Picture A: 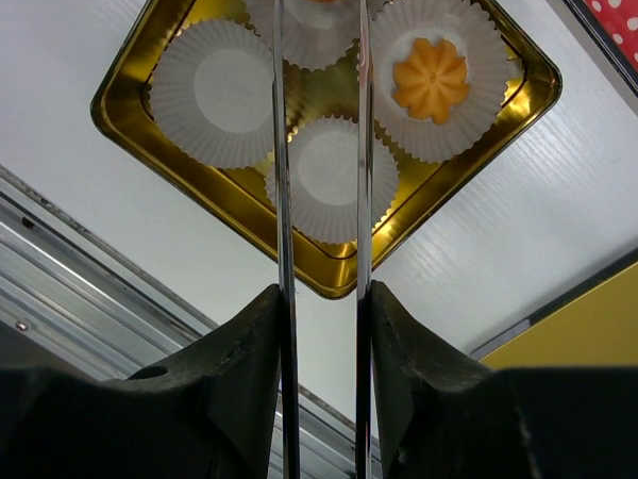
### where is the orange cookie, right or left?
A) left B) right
B

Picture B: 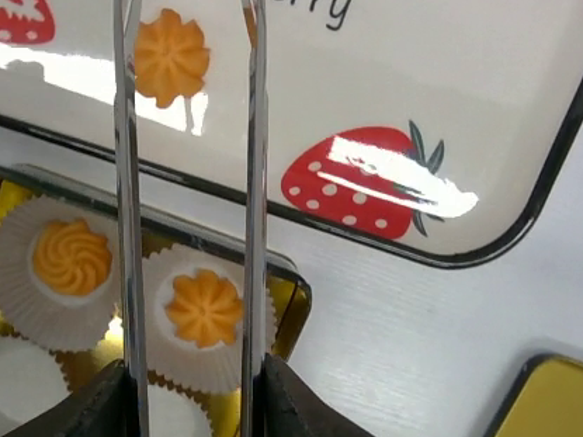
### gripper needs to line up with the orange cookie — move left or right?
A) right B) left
B

